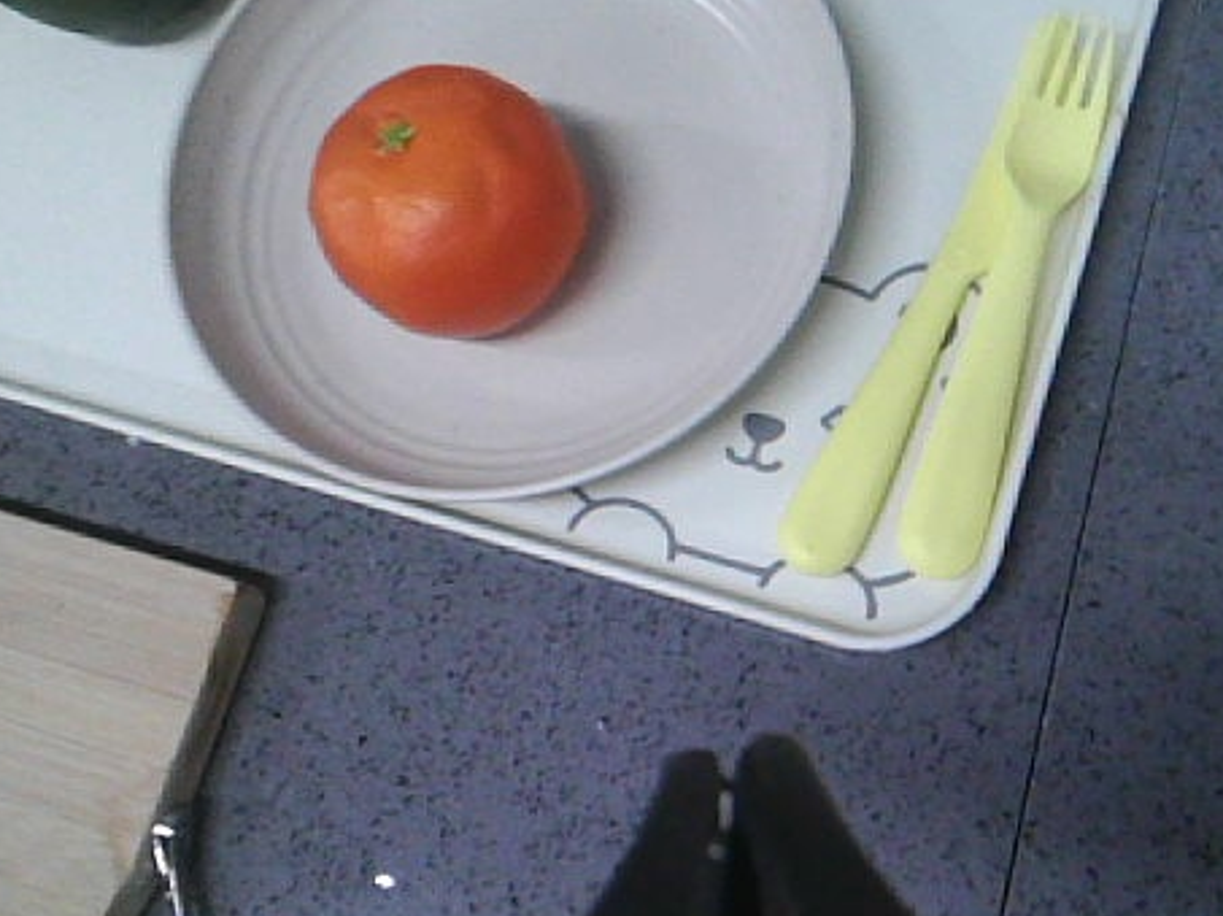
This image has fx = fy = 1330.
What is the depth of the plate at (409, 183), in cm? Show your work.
Actual size ≈ 19.4 cm
Edges: (171, 183), (846, 183)
Size in pixels = 846 − 171 = 675 px
Depth = focal length × actual size / size in pixels = 1330 × 19.4 / 675 = 38.2 cm
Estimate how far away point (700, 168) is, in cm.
39.0
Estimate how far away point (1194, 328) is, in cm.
36.0
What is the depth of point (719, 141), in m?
0.392
